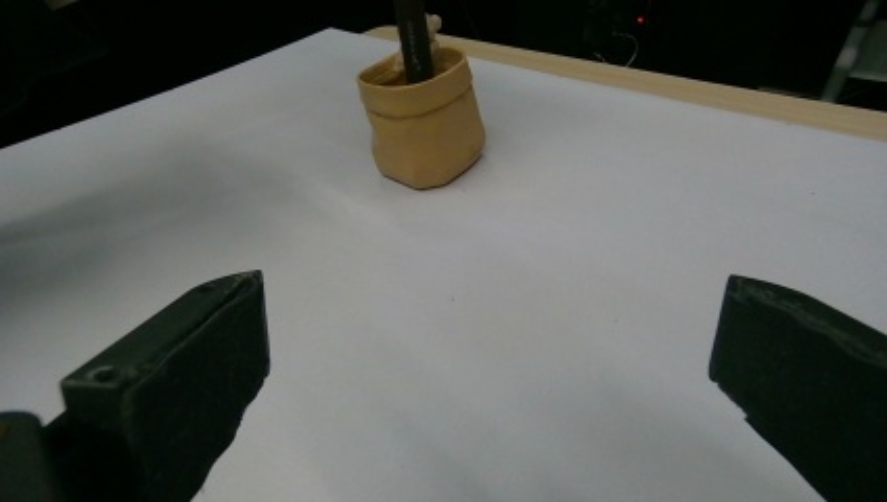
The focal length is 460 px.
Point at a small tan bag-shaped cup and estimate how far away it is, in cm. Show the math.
Position in the image: (429, 137)
Edge pixels: (374, 129), (478, 107)
Size in pixels = sqrt((478 - 374)**2 + (129 - 107)**2) = 106 px
Real size ~ 7.6 cm
Distance = focal length * real size / size in pixels = 460 * 7.6 / 106 = 33.0 cm
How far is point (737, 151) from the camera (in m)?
0.312
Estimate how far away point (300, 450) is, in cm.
19.5
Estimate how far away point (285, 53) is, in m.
0.621
